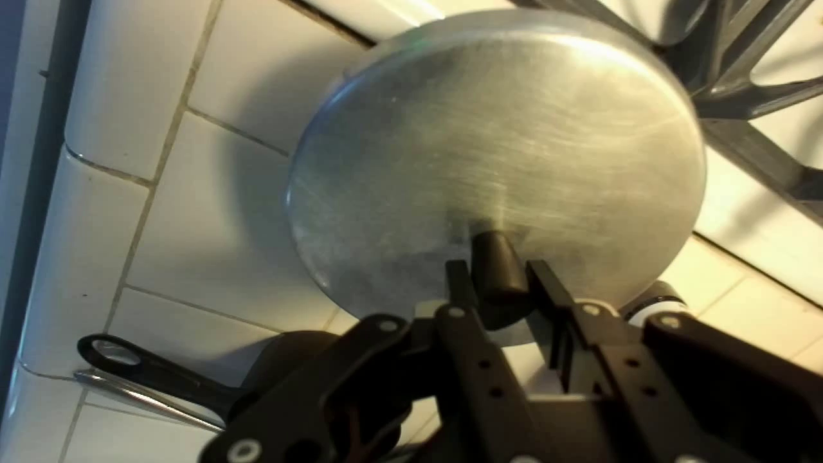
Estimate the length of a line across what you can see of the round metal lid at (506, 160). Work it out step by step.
Actual span: about 13.7 cm
Opposite edges: (291, 173), (703, 150)
Span in the image = sqrt((703 - 291)^2 + (173 - 150)^2) = 413 px
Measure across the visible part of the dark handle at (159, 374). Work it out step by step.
Actual span: about 7.9 cm
Opposite edges: (79, 340), (232, 405)
Span in the image = sqrt((232 - 79)^2 + (405 - 340)^2) = 166 px
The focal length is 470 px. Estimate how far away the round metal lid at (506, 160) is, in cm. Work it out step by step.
Depth = focal length * actual span / span in the image = 470 * 13.7 / 413 = 15.6 cm
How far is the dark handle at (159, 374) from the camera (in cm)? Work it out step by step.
Depth = focal length * actual span / span in the image = 470 * 7.9 / 166 = 22.4 cm
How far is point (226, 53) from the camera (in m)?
0.194
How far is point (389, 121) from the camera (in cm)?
14.6
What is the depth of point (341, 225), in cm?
17.4
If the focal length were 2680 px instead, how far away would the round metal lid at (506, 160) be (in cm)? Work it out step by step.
Depth = focal length * actual span / span in the image = 2680 * 13.7 / 413 = 88.9 cm
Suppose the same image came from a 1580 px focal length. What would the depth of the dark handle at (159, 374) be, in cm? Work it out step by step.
Depth = focal length * actual span / span in the image = 1580 * 7.9 / 166 = 75.2 cm
